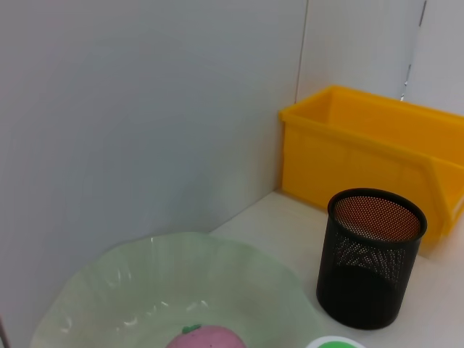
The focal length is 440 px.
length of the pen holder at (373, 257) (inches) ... 5
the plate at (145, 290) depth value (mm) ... 409
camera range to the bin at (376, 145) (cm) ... 48
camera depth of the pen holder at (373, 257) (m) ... 0.37
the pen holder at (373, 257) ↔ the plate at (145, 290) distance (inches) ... 8
